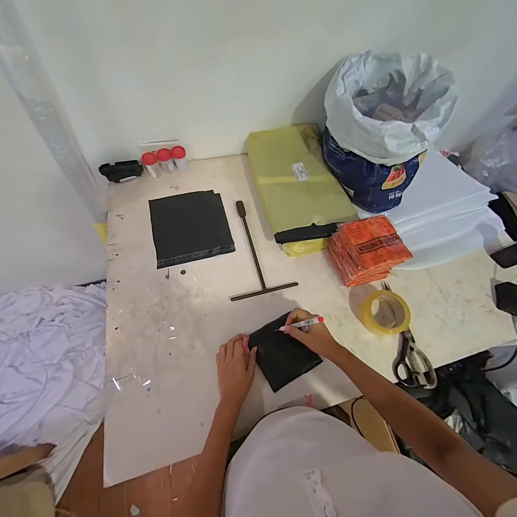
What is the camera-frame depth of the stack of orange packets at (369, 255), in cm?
57.7
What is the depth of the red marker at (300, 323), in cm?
47.6
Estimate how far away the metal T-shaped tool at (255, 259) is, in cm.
62.1
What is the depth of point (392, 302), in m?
0.505
